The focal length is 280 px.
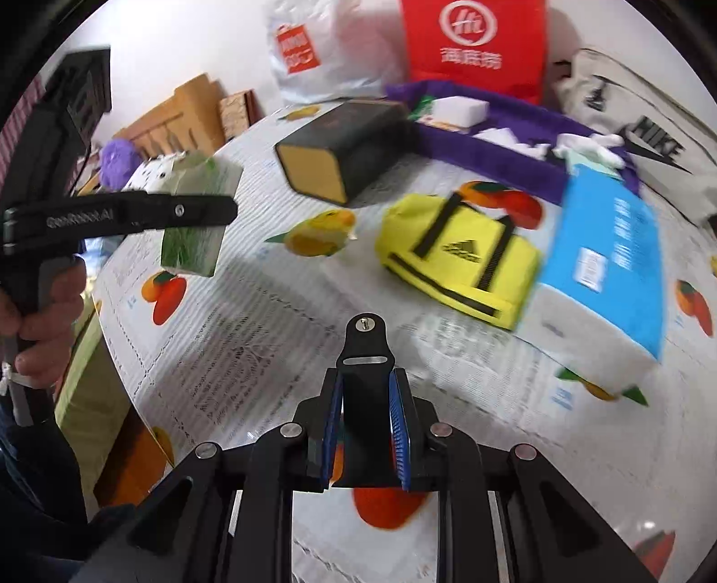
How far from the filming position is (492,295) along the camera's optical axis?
0.498 ft

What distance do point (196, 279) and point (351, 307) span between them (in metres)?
0.158

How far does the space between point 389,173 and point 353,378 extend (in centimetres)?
22.2

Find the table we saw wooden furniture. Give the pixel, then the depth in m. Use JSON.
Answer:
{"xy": [179, 115], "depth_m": 0.740}

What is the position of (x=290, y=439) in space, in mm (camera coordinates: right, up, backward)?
(-20, -41, -69)

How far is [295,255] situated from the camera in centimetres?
22.2

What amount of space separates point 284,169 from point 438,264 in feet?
0.598

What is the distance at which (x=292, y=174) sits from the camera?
10.09 inches

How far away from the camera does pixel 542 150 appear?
233mm

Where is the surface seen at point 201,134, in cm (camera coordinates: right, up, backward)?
(-56.4, 57.0, -77.0)

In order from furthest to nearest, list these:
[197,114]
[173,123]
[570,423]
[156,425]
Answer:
1. [173,123]
2. [197,114]
3. [156,425]
4. [570,423]

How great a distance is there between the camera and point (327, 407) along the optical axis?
8.5 centimetres

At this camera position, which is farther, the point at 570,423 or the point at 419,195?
the point at 419,195

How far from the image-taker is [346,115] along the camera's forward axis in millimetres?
235

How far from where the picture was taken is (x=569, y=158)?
22.2 centimetres

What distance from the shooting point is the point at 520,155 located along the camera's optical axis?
0.205m

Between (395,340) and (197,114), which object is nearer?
(395,340)
